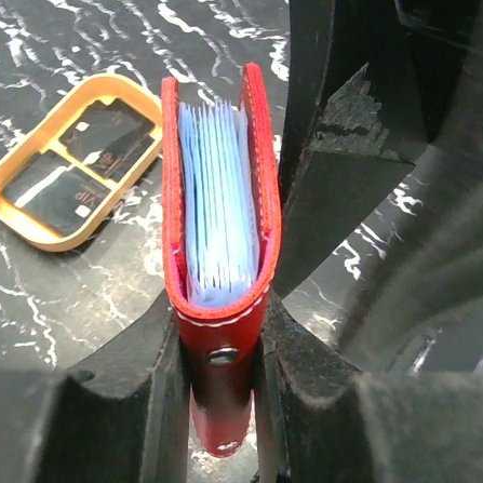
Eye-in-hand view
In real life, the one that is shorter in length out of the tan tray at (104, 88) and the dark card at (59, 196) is the dark card.
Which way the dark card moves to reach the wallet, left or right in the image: right.
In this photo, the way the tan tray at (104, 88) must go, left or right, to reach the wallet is right.
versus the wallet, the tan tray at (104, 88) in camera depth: farther
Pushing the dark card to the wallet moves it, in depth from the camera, closer
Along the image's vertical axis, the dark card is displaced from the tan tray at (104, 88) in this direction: down.
